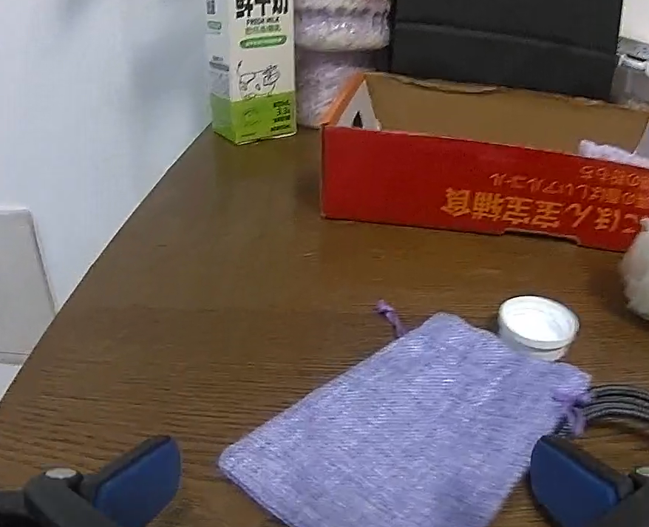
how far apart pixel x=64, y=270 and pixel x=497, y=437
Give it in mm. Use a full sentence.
Pixel x=64, y=270 and pixel x=497, y=437 sit about 832 millimetres from each other.
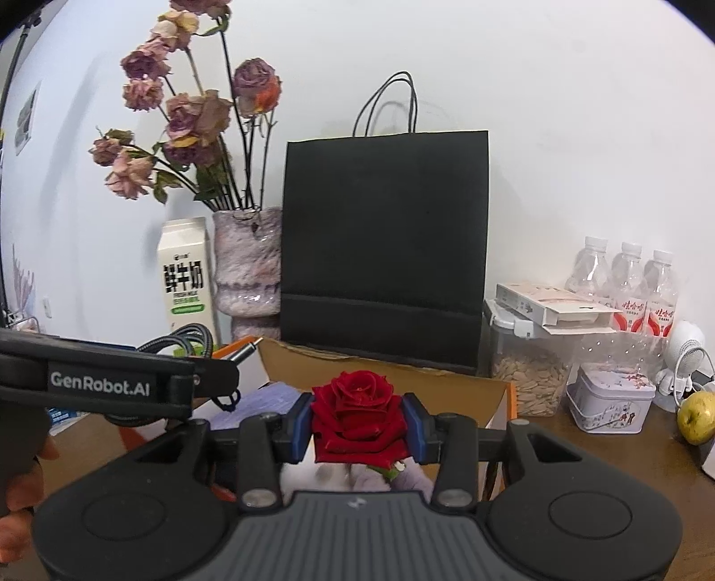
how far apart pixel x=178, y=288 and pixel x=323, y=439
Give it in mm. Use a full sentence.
Pixel x=178, y=288 and pixel x=323, y=439 sit about 384 millimetres from each other.
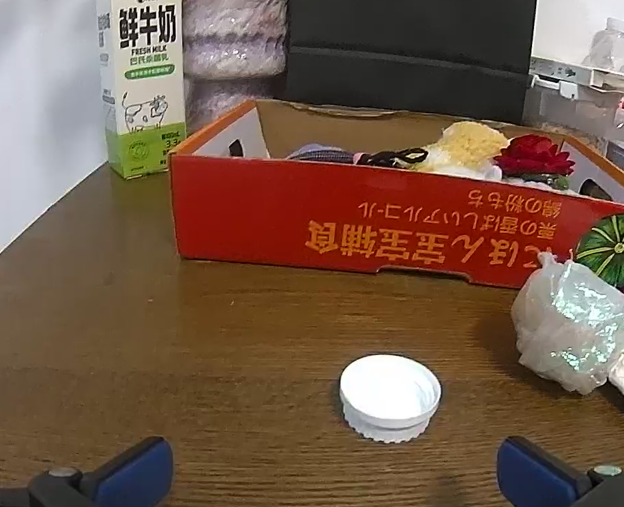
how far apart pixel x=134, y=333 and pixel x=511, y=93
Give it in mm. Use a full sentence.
Pixel x=134, y=333 and pixel x=511, y=93 sit about 438 millimetres from each other.
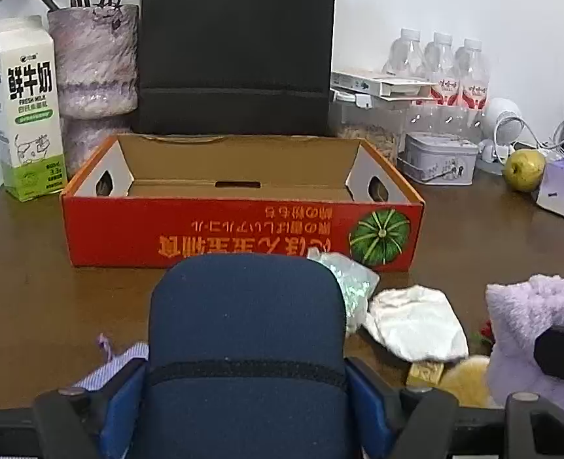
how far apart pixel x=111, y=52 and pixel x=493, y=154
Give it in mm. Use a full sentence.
Pixel x=111, y=52 and pixel x=493, y=154 sit about 634 millimetres from each other.
